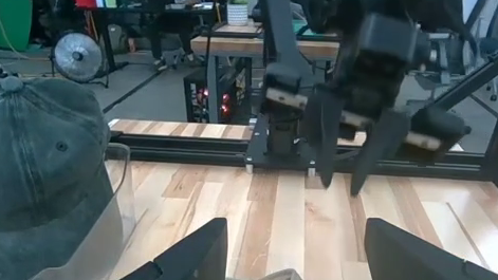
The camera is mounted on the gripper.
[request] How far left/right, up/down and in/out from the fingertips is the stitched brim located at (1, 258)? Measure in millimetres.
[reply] left 276, down 138, forward 192
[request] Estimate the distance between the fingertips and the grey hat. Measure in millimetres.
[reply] 331
